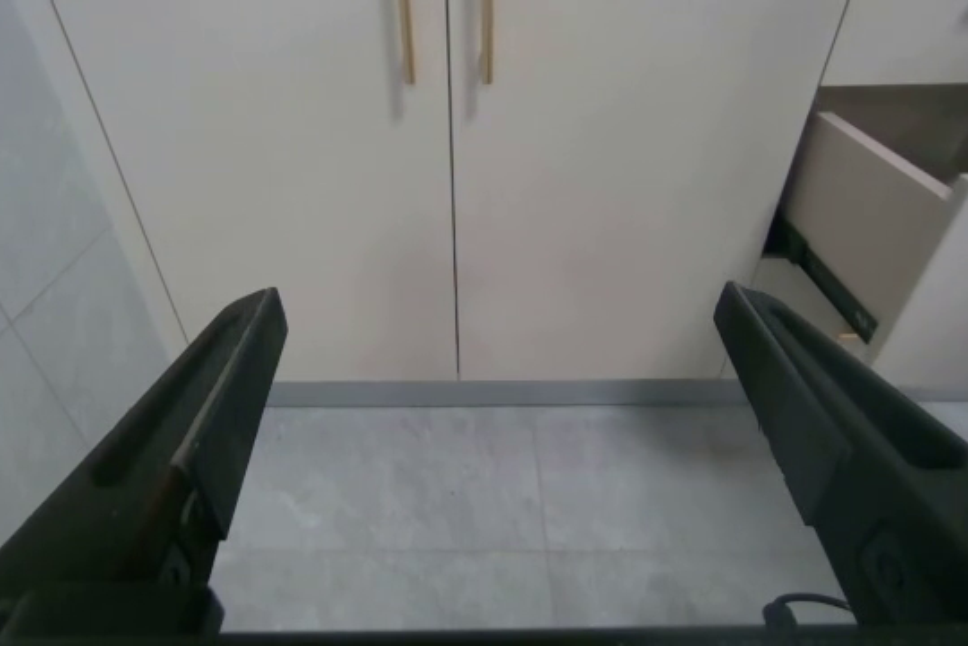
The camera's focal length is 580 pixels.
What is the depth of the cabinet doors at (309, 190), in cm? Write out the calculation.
Real size ≈ 40.1 cm
Edges: (129, 190), (450, 190)
Size in pixels = 450 − 129 = 321 px
Distance = focal length × real size ÷ size in pixels = 580 × 40.1 ÷ 321 = 72.5 cm
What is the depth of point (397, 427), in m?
1.01
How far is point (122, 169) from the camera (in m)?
0.70
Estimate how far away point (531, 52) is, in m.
0.62
